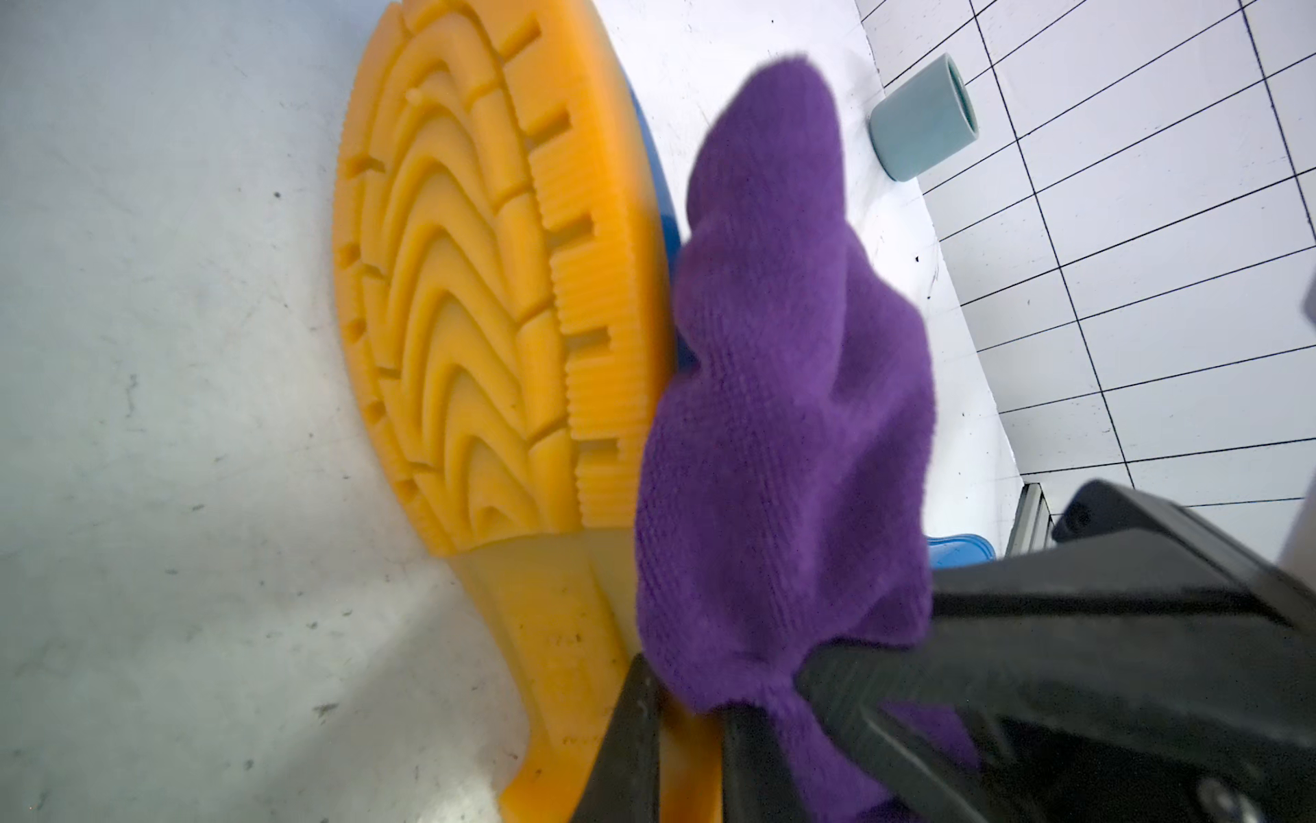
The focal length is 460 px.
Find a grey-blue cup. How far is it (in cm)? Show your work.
Position in the image: (920, 124)
Endpoints: (900, 85), (945, 159)
Span in pixels = √((945 − 900)² + (159 − 85)²) = 87 px
True span ≈ 7.5 cm
Distance = focal length × true span / span in pixels = 460 × 7.5 / 87 = 39.7 cm
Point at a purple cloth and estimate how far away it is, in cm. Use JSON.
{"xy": [770, 332], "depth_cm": 5.9}
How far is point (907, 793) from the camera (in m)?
0.080
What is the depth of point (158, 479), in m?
0.085
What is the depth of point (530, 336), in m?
0.077
